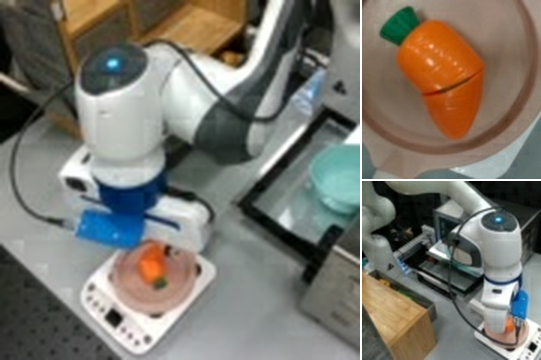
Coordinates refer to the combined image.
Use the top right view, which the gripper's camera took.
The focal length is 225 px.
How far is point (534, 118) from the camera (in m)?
0.143
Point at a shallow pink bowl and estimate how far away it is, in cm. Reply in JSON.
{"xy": [519, 112], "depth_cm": 14.2}
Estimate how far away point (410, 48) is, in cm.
10.7
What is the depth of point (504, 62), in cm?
13.7
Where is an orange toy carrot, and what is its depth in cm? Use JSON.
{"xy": [441, 76], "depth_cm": 11.0}
